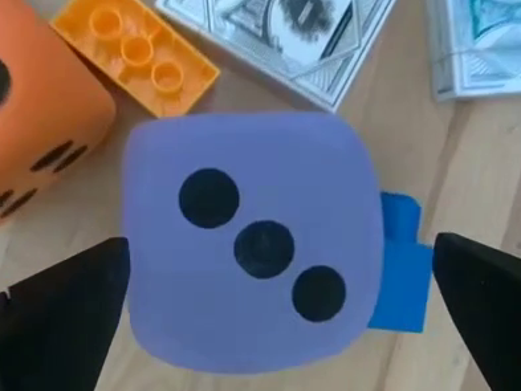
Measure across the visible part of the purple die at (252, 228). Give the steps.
Physical size ≈ 7.4 cm
Edges: (250, 115), (255, 372)
Size in the image = √((255 − 250)² + (372 − 115)²) = 257 px
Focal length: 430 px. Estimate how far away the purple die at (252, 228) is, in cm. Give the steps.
Distance = focal length × physical size / size in the image = 430 × 7.4 / 257 = 12.4 cm
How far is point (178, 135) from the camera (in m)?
0.122
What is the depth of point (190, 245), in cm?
11.9
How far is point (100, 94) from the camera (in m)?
0.147
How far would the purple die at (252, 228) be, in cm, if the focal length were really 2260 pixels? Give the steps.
Distance = focal length × physical size / size in the image = 2260 × 7.4 / 257 = 65.1 cm
